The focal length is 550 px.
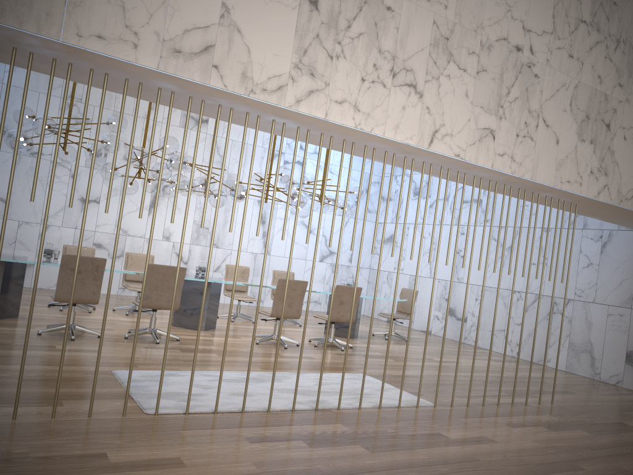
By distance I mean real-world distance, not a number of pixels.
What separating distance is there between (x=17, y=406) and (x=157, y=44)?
2638 millimetres

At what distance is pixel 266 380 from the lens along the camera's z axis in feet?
18.7

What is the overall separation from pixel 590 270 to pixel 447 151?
18.3 ft

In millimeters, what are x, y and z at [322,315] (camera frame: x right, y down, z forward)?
(93, 1237, 8670)

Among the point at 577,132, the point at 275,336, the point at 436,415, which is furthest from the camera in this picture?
the point at 275,336

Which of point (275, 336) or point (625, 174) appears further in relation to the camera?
point (275, 336)

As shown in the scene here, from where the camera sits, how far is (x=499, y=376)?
8.09 m

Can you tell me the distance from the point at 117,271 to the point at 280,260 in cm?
653

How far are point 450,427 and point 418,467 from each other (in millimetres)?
1244

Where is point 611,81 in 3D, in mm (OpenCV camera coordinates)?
(3506, -1854, 6512)

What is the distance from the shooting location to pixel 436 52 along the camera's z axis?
5.10 metres

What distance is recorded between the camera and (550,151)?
5992 millimetres

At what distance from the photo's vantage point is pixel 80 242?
3848 mm

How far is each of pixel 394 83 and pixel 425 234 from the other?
850cm

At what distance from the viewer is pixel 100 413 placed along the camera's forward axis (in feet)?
13.3

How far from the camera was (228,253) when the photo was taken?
1264 centimetres

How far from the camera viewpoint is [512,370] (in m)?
8.78

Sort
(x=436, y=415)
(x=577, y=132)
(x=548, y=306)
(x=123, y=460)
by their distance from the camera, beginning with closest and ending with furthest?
1. (x=123, y=460)
2. (x=436, y=415)
3. (x=577, y=132)
4. (x=548, y=306)

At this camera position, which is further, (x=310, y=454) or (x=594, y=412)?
(x=594, y=412)

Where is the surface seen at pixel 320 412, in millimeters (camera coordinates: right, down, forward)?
(36, 1558, 4874)

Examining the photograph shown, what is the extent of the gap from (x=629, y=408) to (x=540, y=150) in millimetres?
3706

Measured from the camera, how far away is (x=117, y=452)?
11.1 ft

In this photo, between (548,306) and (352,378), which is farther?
(548,306)
